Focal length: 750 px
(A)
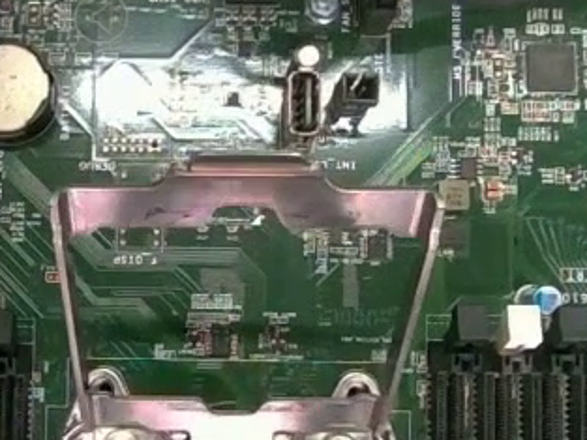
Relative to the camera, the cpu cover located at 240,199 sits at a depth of 16.6 centimetres.
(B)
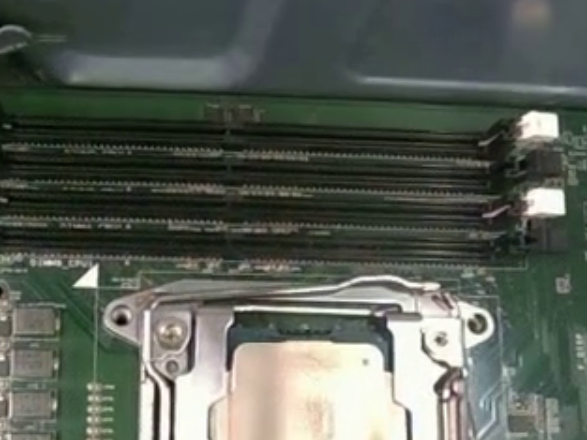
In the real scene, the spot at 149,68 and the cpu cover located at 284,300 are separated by 7.2 centimetres, point to point.
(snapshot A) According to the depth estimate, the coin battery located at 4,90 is 16.0 centimetres from the camera.
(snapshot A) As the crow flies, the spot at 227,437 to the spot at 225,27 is 9.2 centimetres.
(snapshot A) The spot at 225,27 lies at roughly 17.5 centimetres from the camera.
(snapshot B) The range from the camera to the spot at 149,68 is 20.1 centimetres.
